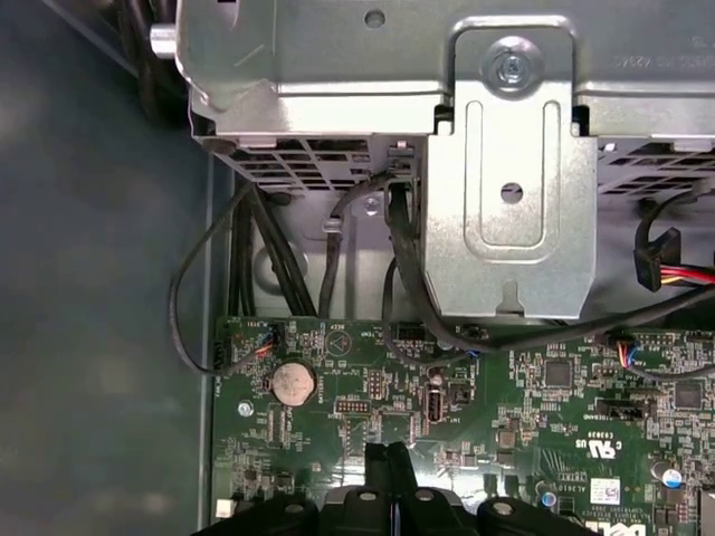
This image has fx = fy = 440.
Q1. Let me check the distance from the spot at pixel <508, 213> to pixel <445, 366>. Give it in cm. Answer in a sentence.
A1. From the spot at pixel <508, 213> to pixel <445, 366> it is 10.1 cm.

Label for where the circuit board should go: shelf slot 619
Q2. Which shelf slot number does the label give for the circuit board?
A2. Shelf slot 619

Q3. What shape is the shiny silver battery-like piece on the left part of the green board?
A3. It is round, like a coin.

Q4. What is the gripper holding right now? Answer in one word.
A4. Nothing

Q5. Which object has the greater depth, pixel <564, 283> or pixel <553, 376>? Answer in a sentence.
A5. Between pixel <553, 376> and pixel <564, 283>, the one that lies farther from the camera is pixel <553, 376>.

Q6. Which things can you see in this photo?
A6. There is a green circuit board, black cables, a silver metal housing with a screw, a dark grey panel and a black gripper.

